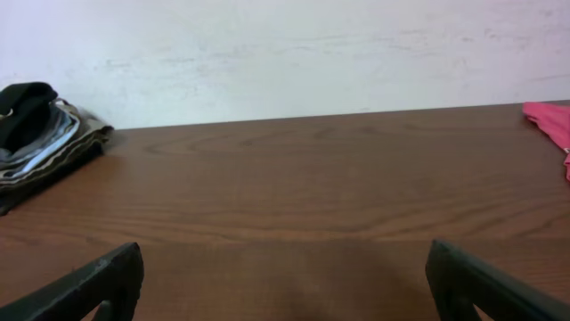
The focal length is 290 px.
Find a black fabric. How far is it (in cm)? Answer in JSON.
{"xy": [27, 98], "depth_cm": 48.7}
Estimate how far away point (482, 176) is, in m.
0.380
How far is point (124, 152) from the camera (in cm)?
56.0
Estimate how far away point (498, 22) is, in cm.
48.8
